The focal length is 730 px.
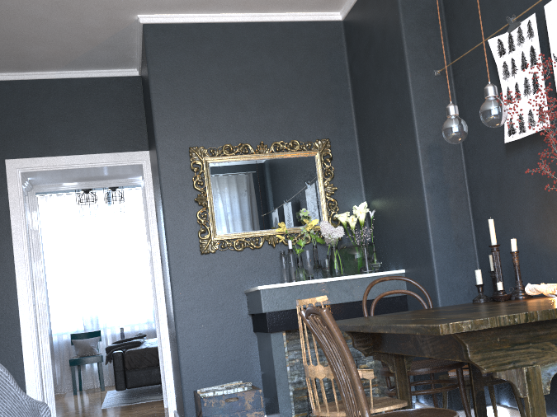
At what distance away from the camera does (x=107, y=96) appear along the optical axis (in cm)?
640

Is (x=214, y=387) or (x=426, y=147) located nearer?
(x=426, y=147)

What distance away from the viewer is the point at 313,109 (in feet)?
18.2

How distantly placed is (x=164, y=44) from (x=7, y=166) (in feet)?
5.80

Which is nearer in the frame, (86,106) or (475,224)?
(475,224)

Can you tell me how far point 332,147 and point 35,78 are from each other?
8.56 ft

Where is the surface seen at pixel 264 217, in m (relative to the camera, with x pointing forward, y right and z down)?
(5.31, -0.10, 0.06)

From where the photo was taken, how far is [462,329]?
2039 mm

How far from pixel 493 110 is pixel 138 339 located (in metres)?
6.55

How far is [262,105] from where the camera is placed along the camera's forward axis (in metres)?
5.46

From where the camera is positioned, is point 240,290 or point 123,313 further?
point 123,313

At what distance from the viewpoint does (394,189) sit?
491 centimetres

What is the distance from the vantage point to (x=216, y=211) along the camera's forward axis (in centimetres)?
525

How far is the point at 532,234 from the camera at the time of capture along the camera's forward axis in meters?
3.79

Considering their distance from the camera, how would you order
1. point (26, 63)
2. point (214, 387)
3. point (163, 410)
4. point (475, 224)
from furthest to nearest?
point (163, 410) → point (26, 63) → point (214, 387) → point (475, 224)

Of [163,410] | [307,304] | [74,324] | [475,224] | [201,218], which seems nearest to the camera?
[307,304]

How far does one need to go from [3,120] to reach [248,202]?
232 centimetres

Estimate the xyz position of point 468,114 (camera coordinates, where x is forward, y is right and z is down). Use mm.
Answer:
(4410, 1153, -575)

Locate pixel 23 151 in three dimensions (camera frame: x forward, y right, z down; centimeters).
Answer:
(620, -208, -46)

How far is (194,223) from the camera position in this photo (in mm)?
5231

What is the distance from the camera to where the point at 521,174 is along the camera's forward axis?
152 inches

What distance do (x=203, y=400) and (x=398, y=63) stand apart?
2.44m

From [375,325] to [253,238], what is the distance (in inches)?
110
